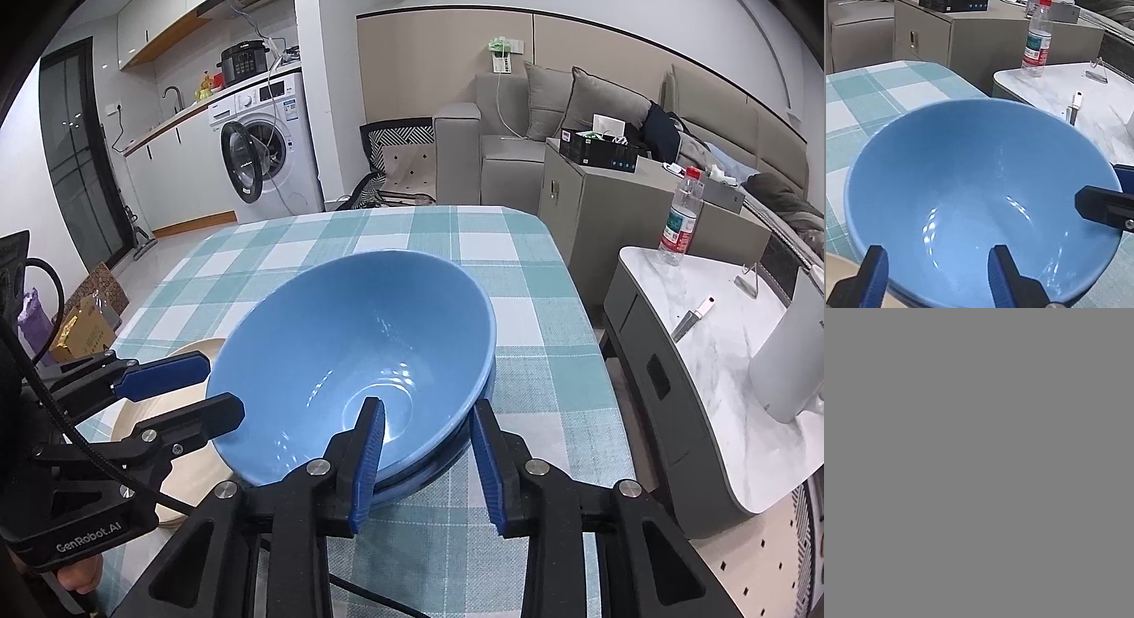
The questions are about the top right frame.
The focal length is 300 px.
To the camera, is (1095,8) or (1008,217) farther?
(1095,8)

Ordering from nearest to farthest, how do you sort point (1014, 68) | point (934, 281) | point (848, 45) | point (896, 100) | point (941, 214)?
point (934, 281), point (941, 214), point (896, 100), point (1014, 68), point (848, 45)

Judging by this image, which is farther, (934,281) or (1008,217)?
(1008,217)

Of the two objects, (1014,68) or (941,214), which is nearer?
(941,214)

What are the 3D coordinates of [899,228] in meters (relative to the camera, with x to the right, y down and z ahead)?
(-0.051, 0.047, 0.184)

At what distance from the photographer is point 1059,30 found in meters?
0.963

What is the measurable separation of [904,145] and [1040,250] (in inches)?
4.79

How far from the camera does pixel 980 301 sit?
17.1cm

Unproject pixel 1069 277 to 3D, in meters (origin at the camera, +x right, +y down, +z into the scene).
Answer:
(0.055, 0.072, 0.164)

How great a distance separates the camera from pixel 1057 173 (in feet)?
0.727

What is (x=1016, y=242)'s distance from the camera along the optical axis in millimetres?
215

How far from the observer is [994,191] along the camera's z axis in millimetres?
240

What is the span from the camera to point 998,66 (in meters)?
0.909

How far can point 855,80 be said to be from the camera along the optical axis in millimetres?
474

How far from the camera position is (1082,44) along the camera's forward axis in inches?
42.34

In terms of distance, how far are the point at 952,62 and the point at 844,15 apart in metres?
0.761

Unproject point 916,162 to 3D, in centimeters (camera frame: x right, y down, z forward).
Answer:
(-4.6, 0.6, 21.7)

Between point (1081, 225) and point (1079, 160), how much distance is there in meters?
0.048

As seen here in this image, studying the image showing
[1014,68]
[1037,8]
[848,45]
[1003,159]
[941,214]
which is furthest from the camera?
[848,45]

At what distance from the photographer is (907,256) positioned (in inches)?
6.85

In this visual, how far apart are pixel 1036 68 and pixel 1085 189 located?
0.727 meters

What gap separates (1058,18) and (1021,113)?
867mm

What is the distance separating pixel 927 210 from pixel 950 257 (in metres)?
0.038
